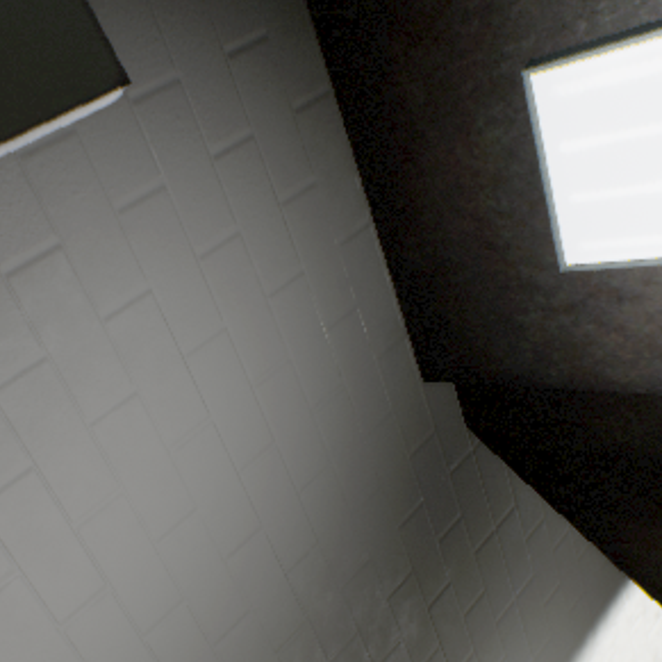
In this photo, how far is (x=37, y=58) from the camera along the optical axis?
78 centimetres

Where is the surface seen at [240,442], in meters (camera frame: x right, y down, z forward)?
(-0.27, 0.33, 2.07)

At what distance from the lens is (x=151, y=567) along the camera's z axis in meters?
1.84

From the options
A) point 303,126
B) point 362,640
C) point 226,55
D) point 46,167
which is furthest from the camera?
point 362,640

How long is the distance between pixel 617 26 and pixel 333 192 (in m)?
0.82

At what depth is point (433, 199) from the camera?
229 cm

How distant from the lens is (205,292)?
1.98m

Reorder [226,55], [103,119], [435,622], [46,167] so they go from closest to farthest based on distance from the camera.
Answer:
1. [46,167]
2. [103,119]
3. [226,55]
4. [435,622]

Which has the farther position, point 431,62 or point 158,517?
point 431,62

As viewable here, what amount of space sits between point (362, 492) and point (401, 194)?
0.95 metres

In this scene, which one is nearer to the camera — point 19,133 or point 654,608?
point 19,133

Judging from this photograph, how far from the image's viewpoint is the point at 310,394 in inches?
89.4

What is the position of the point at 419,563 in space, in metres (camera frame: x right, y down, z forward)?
(0.32, 0.87, 2.69)

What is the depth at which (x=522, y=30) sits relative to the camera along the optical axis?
1.93 metres

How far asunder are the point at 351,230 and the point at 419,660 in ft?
5.32

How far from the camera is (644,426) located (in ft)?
7.87

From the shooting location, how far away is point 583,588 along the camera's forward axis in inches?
143

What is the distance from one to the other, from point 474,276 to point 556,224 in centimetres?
35

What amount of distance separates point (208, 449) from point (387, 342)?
0.81 meters

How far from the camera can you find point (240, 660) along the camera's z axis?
206cm

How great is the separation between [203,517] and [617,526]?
6.79 ft

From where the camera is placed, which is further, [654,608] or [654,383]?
[654,608]

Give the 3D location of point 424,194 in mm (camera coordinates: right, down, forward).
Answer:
(250, -374, 2303)
